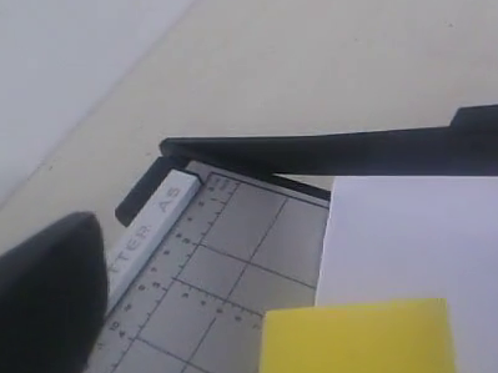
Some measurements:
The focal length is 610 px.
> In the camera's picture, would you move the gripper up or down to point at the yellow cube? Reply in plain English.
In the camera picture, the vertical way to aim at the yellow cube is down.
> How should I move, left or right, to get my gripper in line with the cutter blade? Reply in plain English.
To reach the cutter blade, the hand has to go right.
> Relative to my fingertips, how far to the side is the yellow cube in inches? Reply in plain English.
The sideways correction needed to align the end effector with the yellow cube is 0.4 inches to the right.
> If we only count the gripper's forward direction, how far is the white paper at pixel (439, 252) from the fingertips in inches? Reply in plain English.
The forward distance from the fingertips along the approach axis to the white paper is 5.3 inches.
> Tell me how far into the scene the yellow cube sits, measured from the camera. In inches, please. Reply in plain English.
The estimated depth of the yellow cube from the camera is 7.5 inches.
> Report the distance the cutter blade lies ahead of the fingertips along the gripper's heading. In inches, please. Reply in plain English.
The fingertips would draw level with the cutter blade after a forward move of 5.5 inches.
> Which way to the white paper from the tool tip, left or right? Reply in plain English.
With respect to the fingers, the white paper is located on the right.
